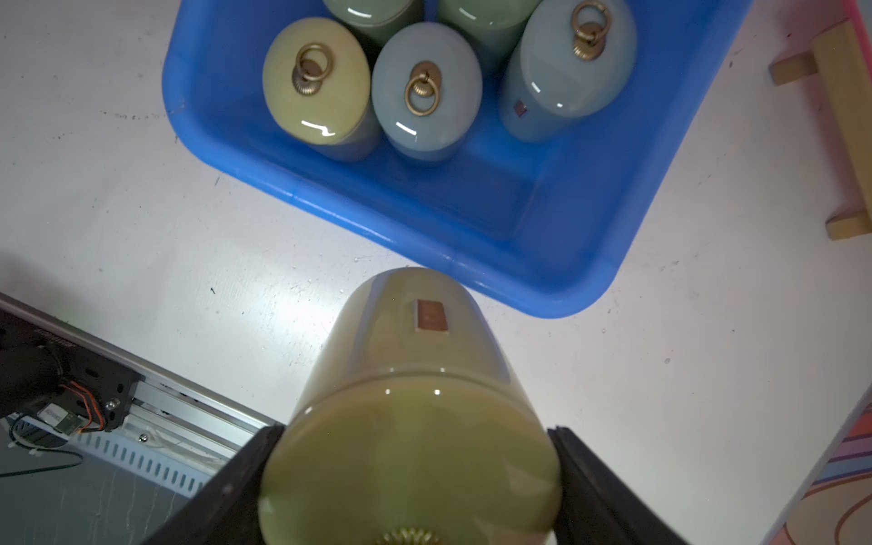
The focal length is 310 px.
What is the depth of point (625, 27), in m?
0.21
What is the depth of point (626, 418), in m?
0.35
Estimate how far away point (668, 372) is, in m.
0.34
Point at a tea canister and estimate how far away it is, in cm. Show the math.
Position in the image: (316, 69)
Edge pixels: (266, 101), (370, 82)
Apparent span = √((370 - 266)² + (101 - 82)²) = 106 px
Physical span ≈ 7.5 cm
Depth = focal length × physical span / apparent span = 310 × 7.5 / 106 = 21.9 cm
